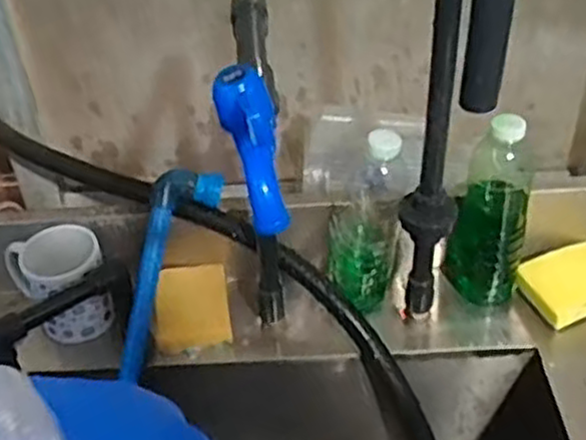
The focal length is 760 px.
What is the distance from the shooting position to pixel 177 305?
0.781 meters

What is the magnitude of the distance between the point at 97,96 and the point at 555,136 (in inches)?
20.98

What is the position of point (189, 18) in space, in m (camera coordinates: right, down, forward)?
(-0.109, -0.212, 0.796)

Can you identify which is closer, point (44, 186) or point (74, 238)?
point (74, 238)

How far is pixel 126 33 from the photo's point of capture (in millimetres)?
808

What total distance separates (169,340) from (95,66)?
1.020ft

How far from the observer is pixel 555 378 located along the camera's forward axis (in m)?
0.721

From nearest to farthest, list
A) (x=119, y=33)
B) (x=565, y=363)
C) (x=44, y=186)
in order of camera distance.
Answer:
(x=565, y=363) < (x=119, y=33) < (x=44, y=186)

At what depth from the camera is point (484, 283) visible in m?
0.776

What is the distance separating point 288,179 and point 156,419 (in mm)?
479

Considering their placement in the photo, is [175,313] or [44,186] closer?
[175,313]

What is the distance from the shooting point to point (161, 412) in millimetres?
502

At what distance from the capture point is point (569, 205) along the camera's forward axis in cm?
83.2

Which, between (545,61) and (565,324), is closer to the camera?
(565,324)

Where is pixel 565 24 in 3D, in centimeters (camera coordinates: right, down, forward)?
(28.8, -20.6, 81.1)

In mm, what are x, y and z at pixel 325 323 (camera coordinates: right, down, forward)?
(33, 106, 781)

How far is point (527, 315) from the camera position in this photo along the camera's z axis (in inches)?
30.82

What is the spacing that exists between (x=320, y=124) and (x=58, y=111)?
1.007ft

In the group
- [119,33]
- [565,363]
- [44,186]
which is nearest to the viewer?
[565,363]

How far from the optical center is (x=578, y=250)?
78.0 centimetres

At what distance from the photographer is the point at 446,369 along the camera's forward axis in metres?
0.817

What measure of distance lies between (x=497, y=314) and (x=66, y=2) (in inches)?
22.07

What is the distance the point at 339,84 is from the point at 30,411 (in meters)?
0.554
